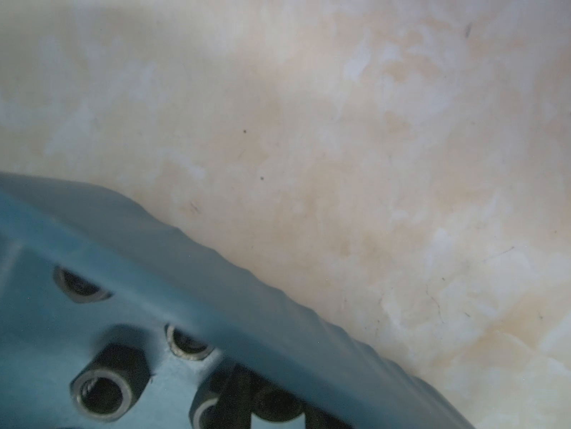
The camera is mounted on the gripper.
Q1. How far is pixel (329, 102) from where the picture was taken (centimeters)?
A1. I'd say 10.0 cm.

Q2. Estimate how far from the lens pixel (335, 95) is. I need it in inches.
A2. Close to 3.9 in.

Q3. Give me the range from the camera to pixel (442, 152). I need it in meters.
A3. It's 0.107 m away.

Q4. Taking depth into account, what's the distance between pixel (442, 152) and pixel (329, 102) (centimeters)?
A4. roughly 5.3 cm

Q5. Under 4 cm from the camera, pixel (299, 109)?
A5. nope

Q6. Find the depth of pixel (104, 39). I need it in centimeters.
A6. The camera is 9.0 cm from pixel (104, 39).

